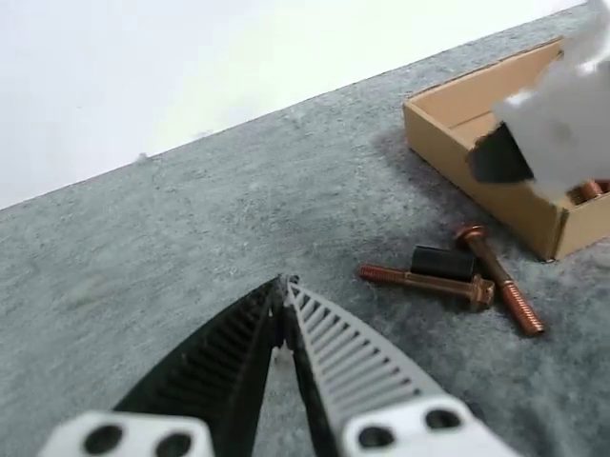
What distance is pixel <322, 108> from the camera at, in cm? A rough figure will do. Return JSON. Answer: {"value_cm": 44}
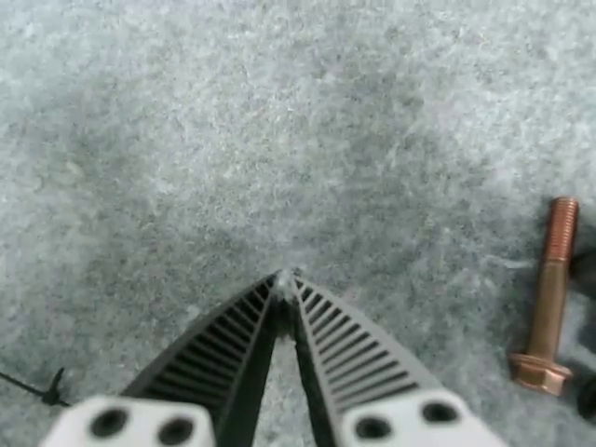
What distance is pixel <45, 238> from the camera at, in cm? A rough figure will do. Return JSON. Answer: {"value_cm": 18}
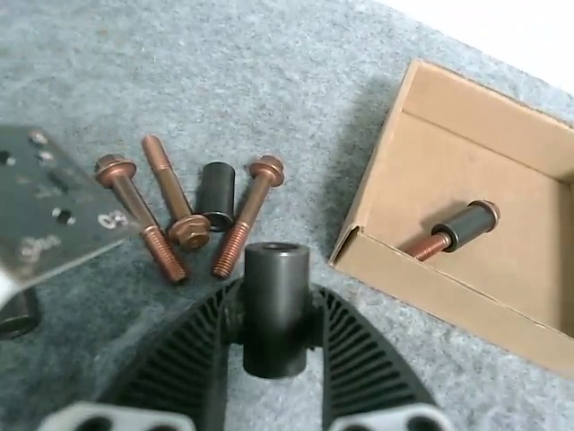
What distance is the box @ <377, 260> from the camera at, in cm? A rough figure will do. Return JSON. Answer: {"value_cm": 19}
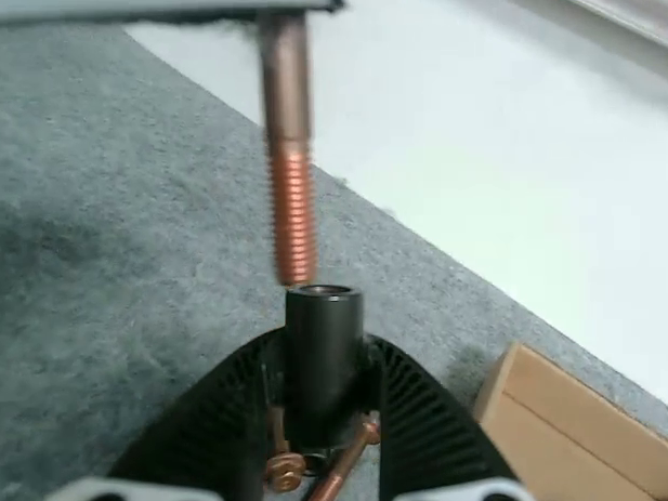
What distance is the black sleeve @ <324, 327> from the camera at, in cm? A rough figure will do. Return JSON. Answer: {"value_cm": 10}
